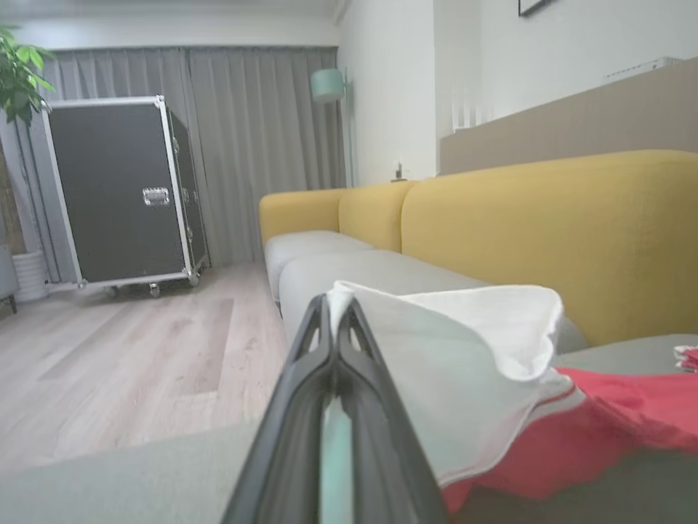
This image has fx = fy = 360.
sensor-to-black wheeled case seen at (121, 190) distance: 7 feet
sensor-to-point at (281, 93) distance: 11 feet
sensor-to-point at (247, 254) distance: 12 feet
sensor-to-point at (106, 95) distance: 10 feet
